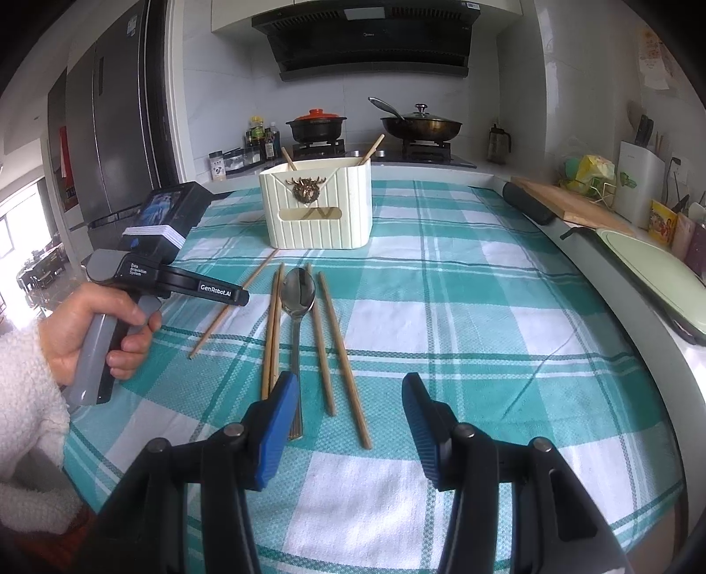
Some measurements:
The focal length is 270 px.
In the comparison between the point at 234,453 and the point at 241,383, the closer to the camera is the point at 234,453.
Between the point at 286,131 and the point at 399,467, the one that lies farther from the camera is the point at 286,131.
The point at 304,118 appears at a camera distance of 868 mm.
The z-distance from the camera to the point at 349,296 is 305 mm.
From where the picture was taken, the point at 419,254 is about 378 mm away.
